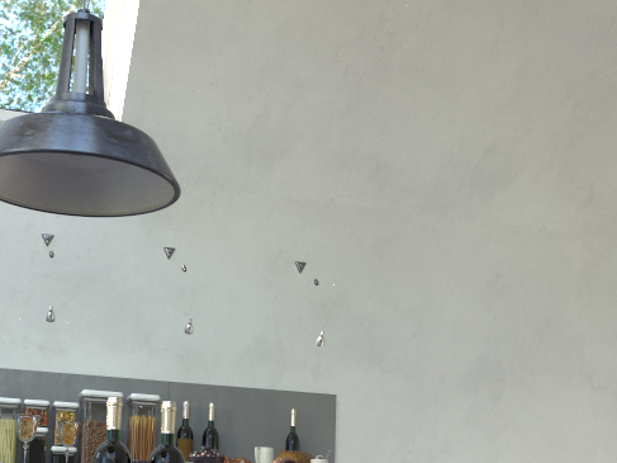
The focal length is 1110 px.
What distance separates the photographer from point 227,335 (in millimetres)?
4880

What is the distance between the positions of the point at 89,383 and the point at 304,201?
4.30ft

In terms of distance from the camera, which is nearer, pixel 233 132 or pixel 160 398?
pixel 160 398

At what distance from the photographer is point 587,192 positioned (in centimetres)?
544

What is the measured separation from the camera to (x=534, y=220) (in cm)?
547

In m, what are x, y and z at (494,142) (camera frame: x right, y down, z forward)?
(0.84, -0.39, 5.19)

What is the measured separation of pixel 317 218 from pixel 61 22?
1397mm

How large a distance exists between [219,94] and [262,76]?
19 cm

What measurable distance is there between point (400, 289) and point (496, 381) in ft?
2.05

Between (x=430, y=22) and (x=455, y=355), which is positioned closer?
(x=430, y=22)

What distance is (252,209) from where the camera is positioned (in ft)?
16.6

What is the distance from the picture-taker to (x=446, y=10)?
4803 millimetres

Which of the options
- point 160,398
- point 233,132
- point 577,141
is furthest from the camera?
point 577,141

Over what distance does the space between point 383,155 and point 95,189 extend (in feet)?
9.18

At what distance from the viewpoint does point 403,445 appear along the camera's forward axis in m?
5.01

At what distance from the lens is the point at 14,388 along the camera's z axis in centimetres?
452

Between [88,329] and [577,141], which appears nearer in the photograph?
[88,329]

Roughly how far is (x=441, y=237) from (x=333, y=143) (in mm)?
722

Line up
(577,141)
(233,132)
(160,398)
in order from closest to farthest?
(160,398) → (233,132) → (577,141)

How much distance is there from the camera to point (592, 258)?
5562 millimetres

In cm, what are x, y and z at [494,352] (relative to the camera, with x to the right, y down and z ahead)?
(88, 57, 527)

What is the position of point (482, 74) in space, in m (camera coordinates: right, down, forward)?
(0.75, -0.66, 4.99)

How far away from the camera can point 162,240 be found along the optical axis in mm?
4897
